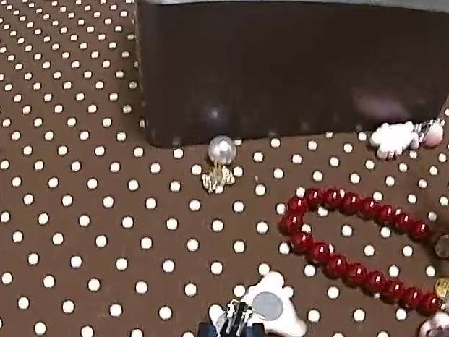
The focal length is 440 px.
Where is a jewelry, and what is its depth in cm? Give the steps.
Position in the image: (220, 174)
Edges: (218, 192), (219, 135)
Apparent span = sqrt((219 - 218)^2 + (192 - 135)^2) = 57 px
True span ≈ 2.3 cm
Depth = focal length * true span / apparent span = 440 * 2.3 / 57 = 17.8 cm
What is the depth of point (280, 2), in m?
0.131
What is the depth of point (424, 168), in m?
0.187
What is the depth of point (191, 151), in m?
0.180
